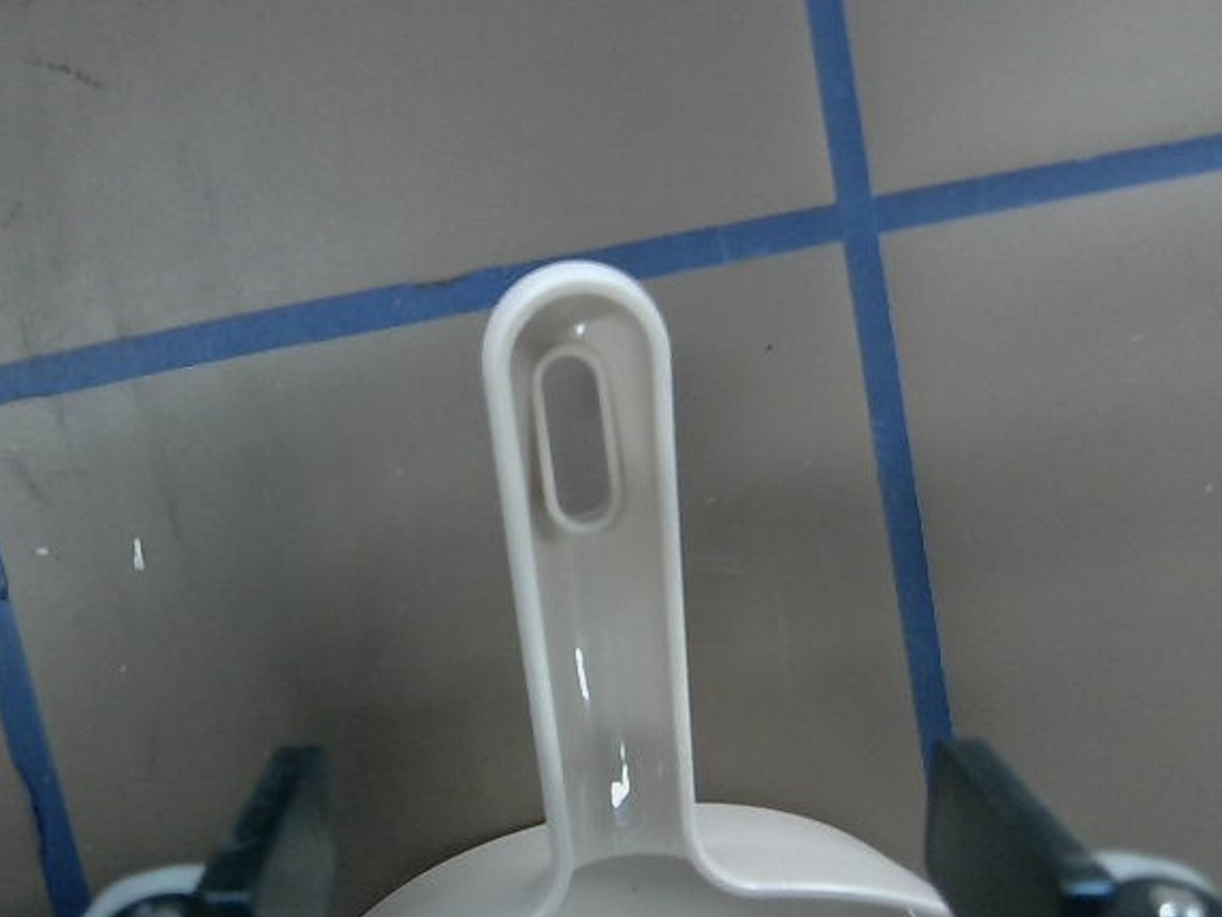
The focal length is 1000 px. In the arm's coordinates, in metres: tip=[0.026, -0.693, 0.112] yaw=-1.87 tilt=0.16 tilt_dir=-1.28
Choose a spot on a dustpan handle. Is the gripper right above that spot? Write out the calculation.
Dustpan handle: at (585, 555)
Spot straight below the gripper: (590, 681)
Gap right in the picture ≈ -0.002 m
Gap up in the picture ≈ 0.027 m
Picture right, in the arm's axes = (cos(yaw), sin(yaw)) = (cos(-1.87), sin(-1.87)) = (-0.295, -0.956)
Picture up, in the arm's axes = (-sin(yaw), cos(yaw)) = (0.956, -0.295)
Move = gap right × picture right + gap up × picture up = -0.002 × (-0.295, -0.956) + 0.027 × (0.956, -0.295) = (0.026, -0.006) m
Target = tip + move = (0.026, -0.693) + (0.026, -0.006) = (0.052, -0.699) m
Distance to move = √(0.026² + (-0.006)²) = 0.027 m
Lined up (within 0.02 m)? 0.027 ≥ 0.02, so no
